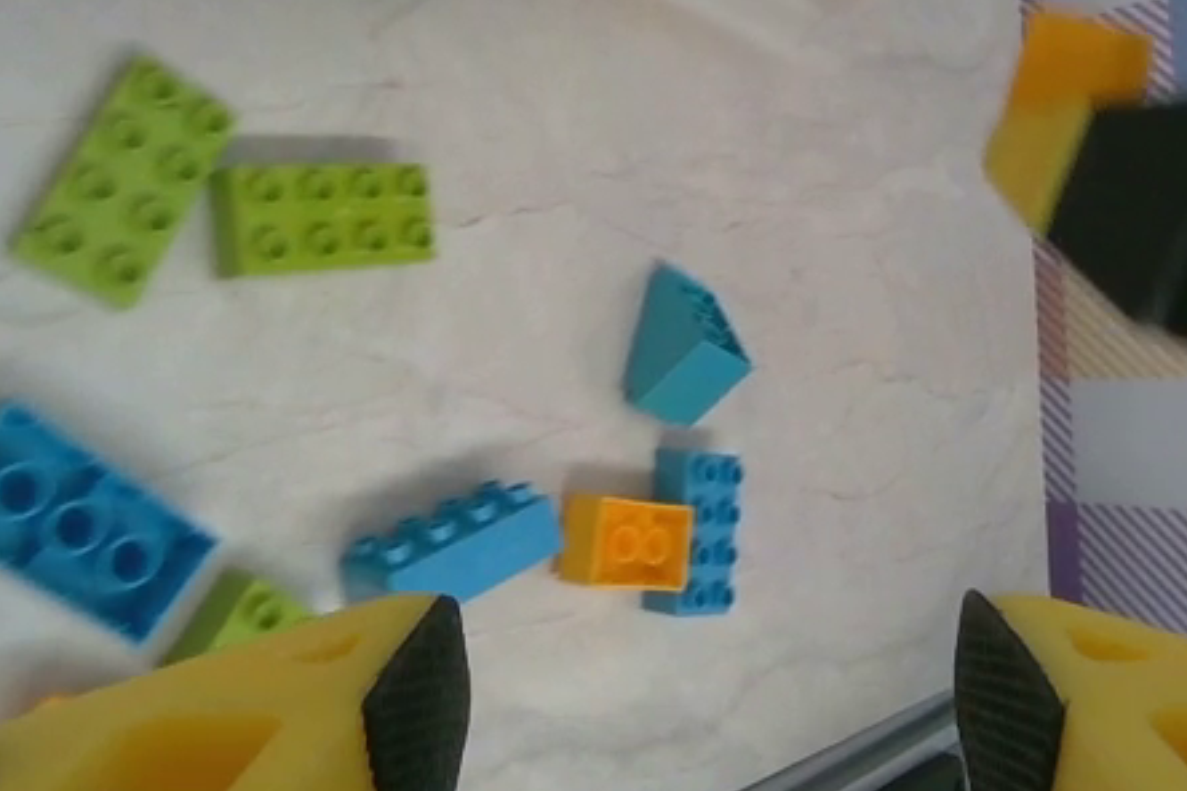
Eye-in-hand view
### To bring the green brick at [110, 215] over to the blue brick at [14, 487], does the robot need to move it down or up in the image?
Down

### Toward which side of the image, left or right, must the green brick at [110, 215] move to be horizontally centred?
Right

